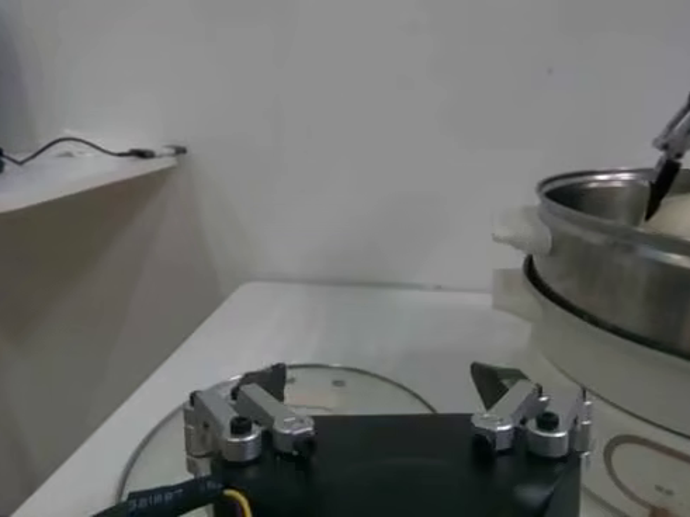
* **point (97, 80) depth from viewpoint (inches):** 29.5
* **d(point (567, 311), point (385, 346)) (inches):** 11.4
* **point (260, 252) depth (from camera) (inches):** 31.0
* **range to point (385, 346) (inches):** 22.9
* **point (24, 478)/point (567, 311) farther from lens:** point (24, 478)
